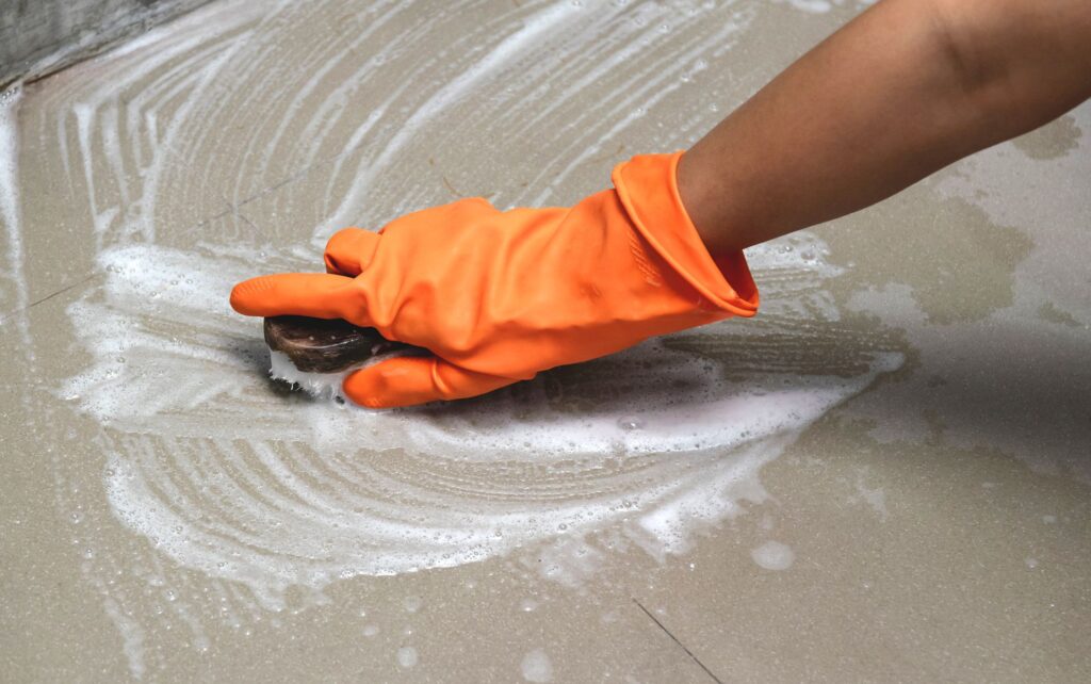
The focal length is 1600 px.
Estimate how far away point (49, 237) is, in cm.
90.1
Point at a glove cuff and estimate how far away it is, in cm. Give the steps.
Position in the image: (681, 232)
Endpoints: (624, 163), (748, 315)
Size in pixels = sqrt((748 - 624)**2 + (315 - 163)**2) = 196 px
Actual size ~ 9.5 cm
Distance from the camera = focal length * actual size / size in pixels = 1600 * 9.5 / 196 = 77.6 cm
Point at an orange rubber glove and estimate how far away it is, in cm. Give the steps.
Position in the image: (515, 288)
Endpoints: (235, 310), (737, 254)
Size in pixels = sqrt((737 - 235)**2 + (310 - 254)**2) = 505 px
Actual size ~ 25.2 cm
Distance from the camera = focal length * actual size / size in pixels = 1600 * 25.2 / 505 = 79.8 cm
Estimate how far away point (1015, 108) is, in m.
0.712
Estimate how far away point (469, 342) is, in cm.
79.1
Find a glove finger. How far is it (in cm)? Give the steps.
Position in the image: (417, 383)
Endpoints: (343, 385), (517, 380)
Size in pixels = sqrt((517 - 343)**2 + (385 - 380)**2) = 174 px
Actual size ~ 8.9 cm
Distance from the camera = focal length * actual size / size in pixels = 1600 * 8.9 / 174 = 81.8 cm
